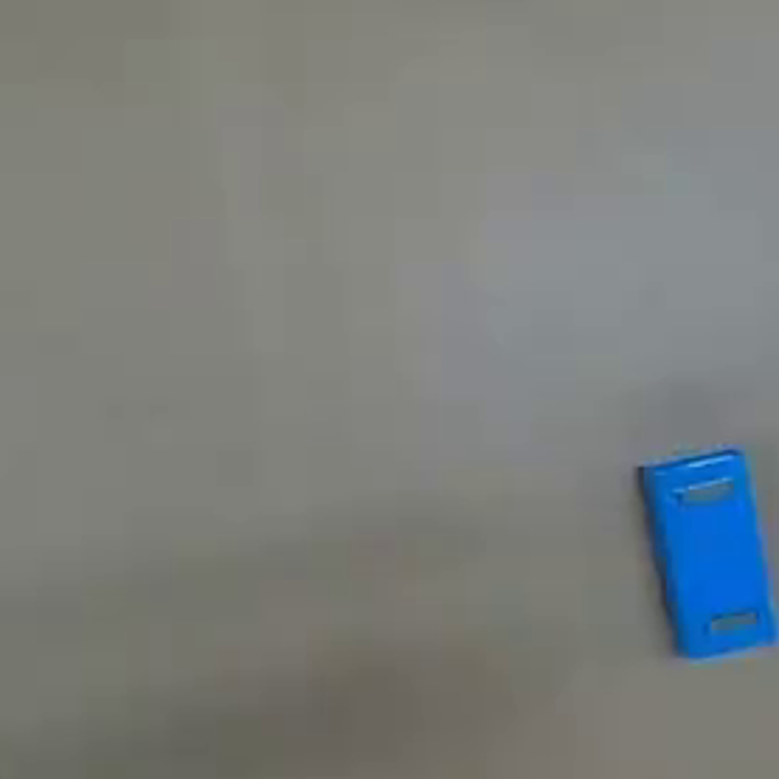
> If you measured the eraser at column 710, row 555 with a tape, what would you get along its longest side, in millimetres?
114mm
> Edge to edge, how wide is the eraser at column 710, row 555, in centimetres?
5.7cm
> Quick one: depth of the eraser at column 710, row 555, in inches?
23.2in
